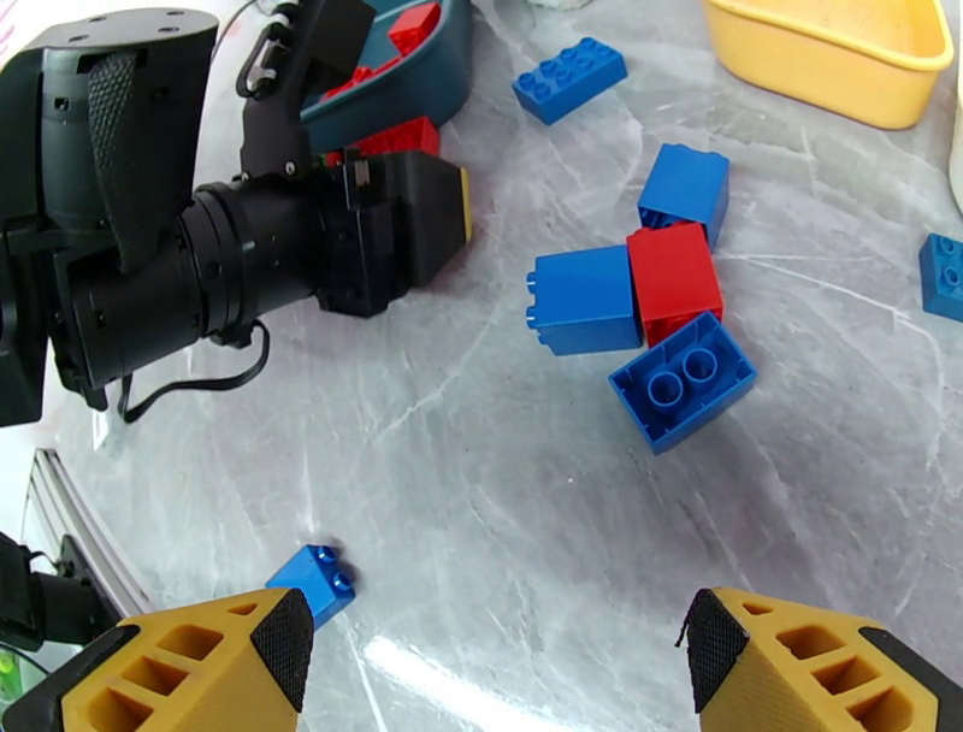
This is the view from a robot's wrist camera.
Q: On screen, must the blue lego at x=686, y=187 move down or up to reach the small blue brick at x=312, y=573?
A: down
Q: quick one: does the small blue brick at x=312, y=573 move right or left to get to the blue lego at x=686, y=187?
A: right
